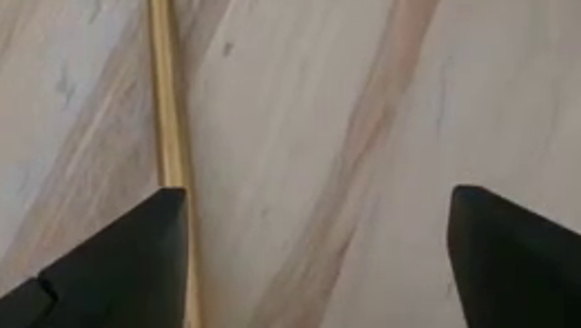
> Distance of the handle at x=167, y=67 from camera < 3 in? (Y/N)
N
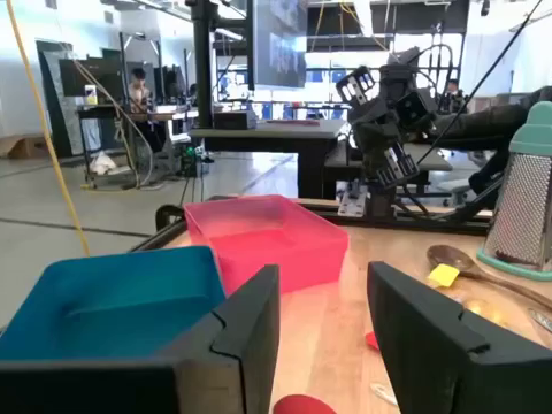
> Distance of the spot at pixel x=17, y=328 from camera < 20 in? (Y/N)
Y
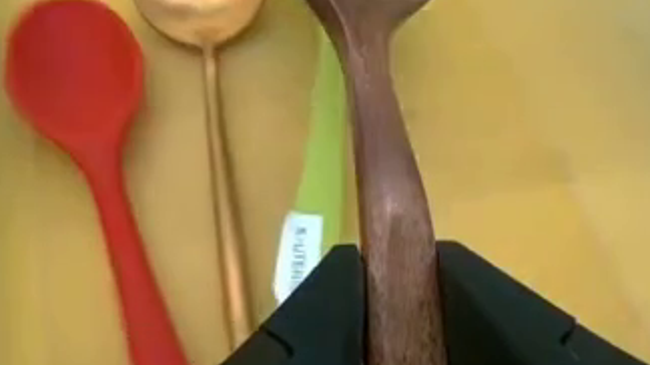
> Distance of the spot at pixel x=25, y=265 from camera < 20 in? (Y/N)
Y
